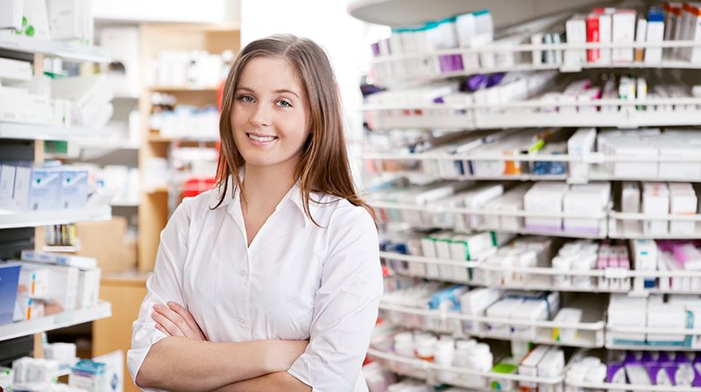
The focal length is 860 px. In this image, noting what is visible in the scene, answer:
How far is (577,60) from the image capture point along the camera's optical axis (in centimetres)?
304

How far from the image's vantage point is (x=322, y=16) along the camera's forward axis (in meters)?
6.00

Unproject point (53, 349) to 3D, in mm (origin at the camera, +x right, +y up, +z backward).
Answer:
(-1184, -614, -3436)

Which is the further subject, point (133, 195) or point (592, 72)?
point (133, 195)

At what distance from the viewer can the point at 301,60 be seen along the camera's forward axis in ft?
6.29

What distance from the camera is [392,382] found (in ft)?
11.9

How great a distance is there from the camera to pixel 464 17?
10.6 ft

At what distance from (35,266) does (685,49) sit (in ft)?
8.22

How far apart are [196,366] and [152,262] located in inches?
207

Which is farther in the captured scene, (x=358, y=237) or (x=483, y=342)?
(x=483, y=342)

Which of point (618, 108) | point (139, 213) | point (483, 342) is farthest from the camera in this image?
point (139, 213)

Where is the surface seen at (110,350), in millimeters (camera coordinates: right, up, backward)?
(-1737, -1121, -6242)

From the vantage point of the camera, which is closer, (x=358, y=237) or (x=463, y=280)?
(x=358, y=237)

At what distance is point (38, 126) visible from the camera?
10.1 ft

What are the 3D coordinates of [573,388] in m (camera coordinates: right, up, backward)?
(0.80, -0.69, -3.09)

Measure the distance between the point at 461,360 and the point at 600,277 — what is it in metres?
0.60

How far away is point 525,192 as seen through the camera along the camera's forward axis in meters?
3.34

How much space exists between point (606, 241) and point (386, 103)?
3.34ft

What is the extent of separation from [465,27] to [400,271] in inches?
38.8

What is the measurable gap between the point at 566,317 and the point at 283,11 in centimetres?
359

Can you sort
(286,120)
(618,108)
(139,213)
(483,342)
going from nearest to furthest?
(286,120)
(618,108)
(483,342)
(139,213)

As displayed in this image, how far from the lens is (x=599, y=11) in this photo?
122 inches

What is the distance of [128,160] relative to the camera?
24.7 ft
